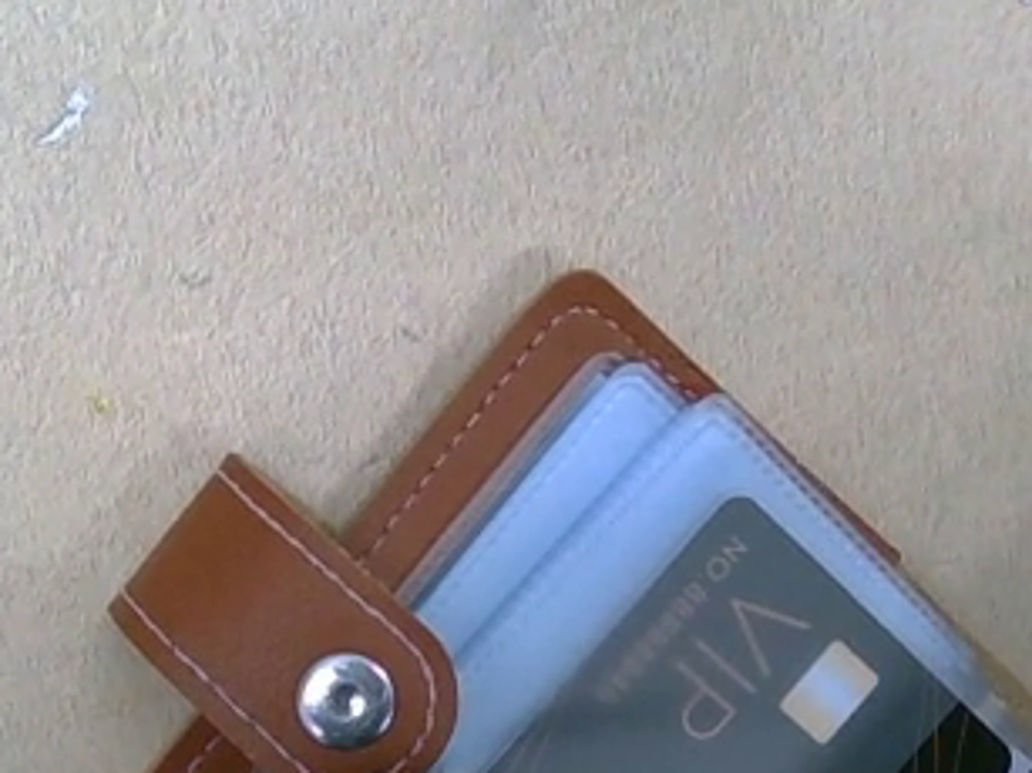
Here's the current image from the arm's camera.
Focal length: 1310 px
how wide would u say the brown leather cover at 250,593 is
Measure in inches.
Just about 0.9 inches.
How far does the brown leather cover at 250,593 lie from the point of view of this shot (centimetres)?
The camera is 13.4 centimetres from the brown leather cover at 250,593.
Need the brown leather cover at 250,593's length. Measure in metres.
I'd guess 0.037 metres.
